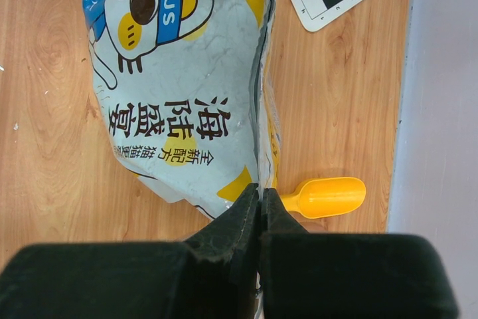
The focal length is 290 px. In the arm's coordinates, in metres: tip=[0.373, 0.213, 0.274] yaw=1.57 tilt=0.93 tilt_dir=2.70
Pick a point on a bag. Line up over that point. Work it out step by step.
Bag: at (179, 50)
Going straight down, the gripper lands at: (173, 162)
Offset right in the picture ≈ -0.032 m (measured parallel to the ground, though from here the point appears right of the landing spot)
Offset up in the picture ≈ 0.080 m
Picture right, in the arm's axes = (cos(yaw), sin(yaw)) = (cos(1.57), sin(1.57)) = (0.001, 1.000)
Picture up, in the arm's axes = (-sin(yaw), cos(yaw)) = (-1.000, 0.001)
Move = offset right * picture right + offset up * picture up = -0.032 * (0.001, 1.000) + 0.080 * (-1.000, 0.001) = (-0.080, -0.032) m
New position = tip + move = (0.373, 0.213) + (-0.080, -0.032) = (0.293, 0.181) m
Length of the move = sqrt((-0.080)^2 + (-0.032)^2) = 0.086 m
Lined up before moving (within 0.02 m)? 0.086 >= 0.02, so no
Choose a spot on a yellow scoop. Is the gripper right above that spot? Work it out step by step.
Yellow scoop: at (326, 197)
Going straight down, the gripper lands at: (173, 162)
Offset right in the picture ≈ 0.208 m
Offset up in the picture ≈ -0.059 m
Picture right, in the arm's axes = (cos(yaw), sin(yaw)) = (cos(1.57), sin(1.57)) = (0.001, 1.000)
Picture up, in the arm's axes = (-sin(yaw), cos(yaw)) = (-1.000, 0.001)
Move = offset right * picture right + offset up * picture up = 0.208 * (0.001, 1.000) + (-0.059) * (-1.000, 0.001) = (0.059, 0.208) m
New position = tip + move = (0.373, 0.213) + (0.059, 0.208) = (0.432, 0.421) m
Length of the move = sqrt(0.059^2 + 0.208^2) = 0.216 m
Lined up (within 0.02 m)? 0.216 >= 0.02, so no
